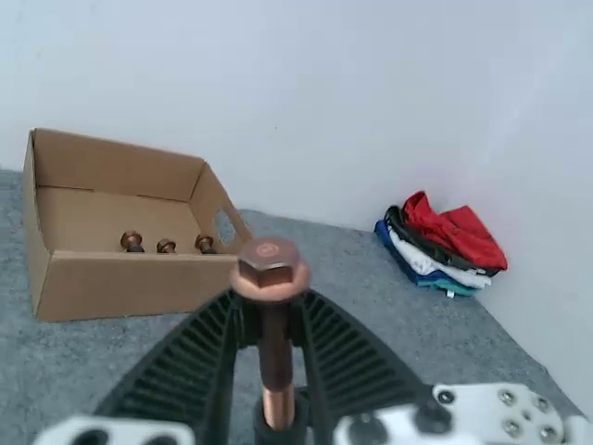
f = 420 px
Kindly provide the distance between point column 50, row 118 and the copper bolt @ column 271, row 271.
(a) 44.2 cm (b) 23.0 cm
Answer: (a)
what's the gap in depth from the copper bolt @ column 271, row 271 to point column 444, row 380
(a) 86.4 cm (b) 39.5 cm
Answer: (b)
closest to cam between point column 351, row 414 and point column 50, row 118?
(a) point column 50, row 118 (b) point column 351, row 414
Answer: (b)
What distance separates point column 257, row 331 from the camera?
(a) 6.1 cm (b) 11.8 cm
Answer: (b)
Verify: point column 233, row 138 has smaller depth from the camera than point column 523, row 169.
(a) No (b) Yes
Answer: (b)
